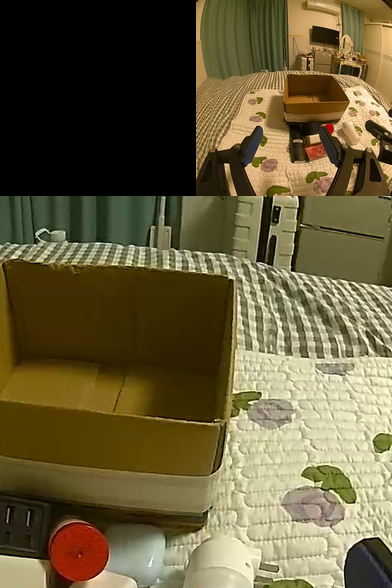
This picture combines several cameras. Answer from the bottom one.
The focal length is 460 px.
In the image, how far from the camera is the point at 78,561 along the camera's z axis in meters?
0.255

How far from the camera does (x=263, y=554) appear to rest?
308mm

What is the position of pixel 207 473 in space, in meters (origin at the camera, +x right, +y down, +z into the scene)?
(0.007, 0.050, 0.280)

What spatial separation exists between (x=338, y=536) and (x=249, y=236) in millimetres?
1715

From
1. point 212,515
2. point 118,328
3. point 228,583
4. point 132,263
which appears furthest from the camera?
point 132,263

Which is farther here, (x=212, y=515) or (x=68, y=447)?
(x=212, y=515)

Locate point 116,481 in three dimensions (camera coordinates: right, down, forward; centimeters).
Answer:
(-5.1, 5.8, 28.8)

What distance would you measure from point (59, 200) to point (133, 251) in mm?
1854

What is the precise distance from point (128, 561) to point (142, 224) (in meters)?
2.265

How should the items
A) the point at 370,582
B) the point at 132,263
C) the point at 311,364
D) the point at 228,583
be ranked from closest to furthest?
the point at 370,582 → the point at 228,583 → the point at 311,364 → the point at 132,263

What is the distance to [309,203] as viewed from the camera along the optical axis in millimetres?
1786

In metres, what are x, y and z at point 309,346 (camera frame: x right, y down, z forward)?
(0.134, -0.054, 0.526)

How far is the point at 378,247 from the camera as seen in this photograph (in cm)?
190.7

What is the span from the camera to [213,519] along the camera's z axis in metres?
0.334

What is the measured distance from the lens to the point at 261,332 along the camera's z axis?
540mm

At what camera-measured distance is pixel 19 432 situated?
10.50 inches

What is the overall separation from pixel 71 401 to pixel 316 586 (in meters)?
0.266

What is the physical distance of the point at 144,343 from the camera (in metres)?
0.446

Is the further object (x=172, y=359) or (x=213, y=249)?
(x=213, y=249)

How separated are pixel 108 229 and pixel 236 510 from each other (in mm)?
2231

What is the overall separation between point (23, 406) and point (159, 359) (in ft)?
0.700

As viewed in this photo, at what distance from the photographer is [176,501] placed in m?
0.300

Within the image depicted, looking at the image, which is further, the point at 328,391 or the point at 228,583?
the point at 328,391
